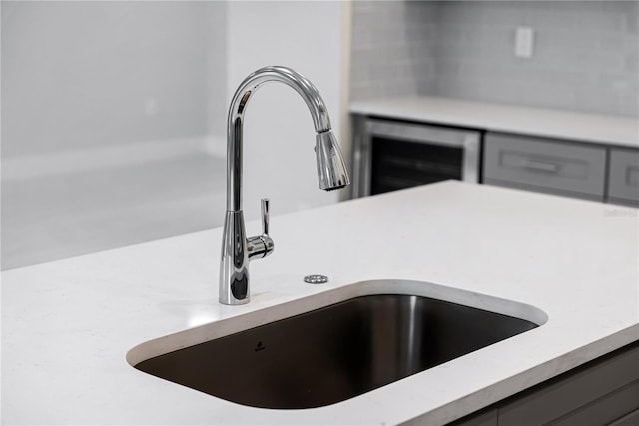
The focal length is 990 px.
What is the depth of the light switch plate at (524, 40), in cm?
439.5
